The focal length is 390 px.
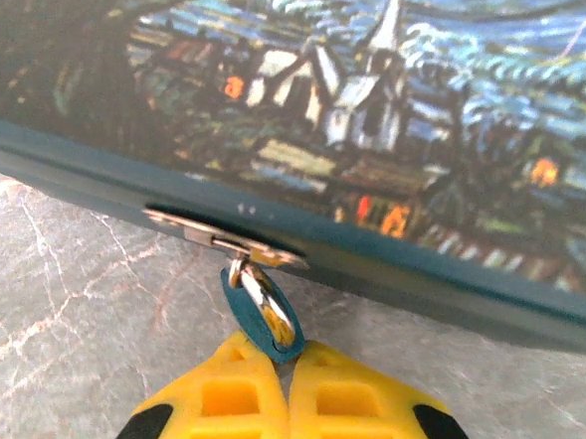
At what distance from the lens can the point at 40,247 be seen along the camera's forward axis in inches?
4.78

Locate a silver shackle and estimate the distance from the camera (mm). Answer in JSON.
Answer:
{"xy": [258, 296], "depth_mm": 77}

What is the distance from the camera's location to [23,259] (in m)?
0.121

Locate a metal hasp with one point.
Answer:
(223, 240)

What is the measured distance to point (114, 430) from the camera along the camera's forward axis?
109 millimetres

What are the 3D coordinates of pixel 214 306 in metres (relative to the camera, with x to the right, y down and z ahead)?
(-0.023, 0.026, 0.116)

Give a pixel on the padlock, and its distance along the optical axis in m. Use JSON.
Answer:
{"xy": [264, 320], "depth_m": 0.079}

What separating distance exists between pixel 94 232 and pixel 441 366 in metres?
0.112

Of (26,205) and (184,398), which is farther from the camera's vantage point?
(26,205)

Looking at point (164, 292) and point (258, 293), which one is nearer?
point (258, 293)

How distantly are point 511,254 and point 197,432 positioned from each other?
52mm

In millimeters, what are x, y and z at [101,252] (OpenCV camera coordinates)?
(-60, 10, 120)

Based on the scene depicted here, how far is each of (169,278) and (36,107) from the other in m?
0.070

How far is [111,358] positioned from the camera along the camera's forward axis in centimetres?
11.3

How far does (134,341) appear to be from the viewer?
114 millimetres

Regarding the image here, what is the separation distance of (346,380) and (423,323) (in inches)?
1.94

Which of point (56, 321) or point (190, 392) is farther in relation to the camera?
point (56, 321)

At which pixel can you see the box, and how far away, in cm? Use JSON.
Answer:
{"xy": [367, 129], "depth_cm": 5.7}

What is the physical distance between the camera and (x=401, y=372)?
110mm

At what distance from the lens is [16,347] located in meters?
0.115

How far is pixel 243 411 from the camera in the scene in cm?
7.3
